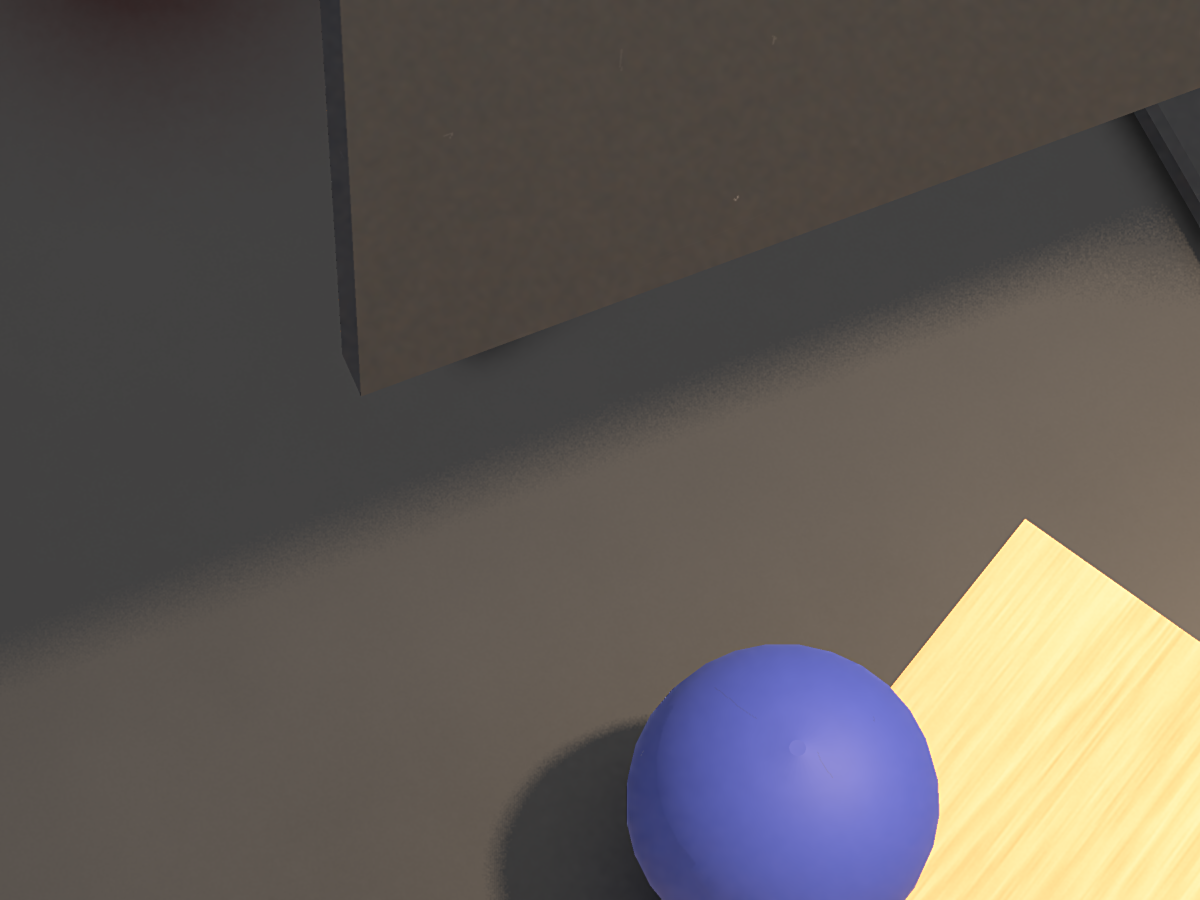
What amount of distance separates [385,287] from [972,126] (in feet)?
0.34

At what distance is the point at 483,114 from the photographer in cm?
45.1

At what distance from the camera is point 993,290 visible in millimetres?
670

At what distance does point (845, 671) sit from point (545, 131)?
0.15 meters

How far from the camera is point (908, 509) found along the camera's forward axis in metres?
0.65

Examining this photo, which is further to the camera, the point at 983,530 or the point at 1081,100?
the point at 983,530

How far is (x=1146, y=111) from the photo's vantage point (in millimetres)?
681

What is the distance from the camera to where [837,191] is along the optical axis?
521 mm

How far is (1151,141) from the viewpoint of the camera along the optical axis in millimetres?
684

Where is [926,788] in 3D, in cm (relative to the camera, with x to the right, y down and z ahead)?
(5.8, 6.0, 57.8)

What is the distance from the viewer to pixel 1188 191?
675 mm

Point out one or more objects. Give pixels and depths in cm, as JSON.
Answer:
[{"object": "ball", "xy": [782, 783], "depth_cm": 56.4}]

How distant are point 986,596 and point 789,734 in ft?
0.29

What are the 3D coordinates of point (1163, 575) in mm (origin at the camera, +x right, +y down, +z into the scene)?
(112, 25, 645)

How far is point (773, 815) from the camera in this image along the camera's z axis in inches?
22.17

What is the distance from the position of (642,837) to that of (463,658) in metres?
0.07

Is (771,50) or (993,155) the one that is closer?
(771,50)
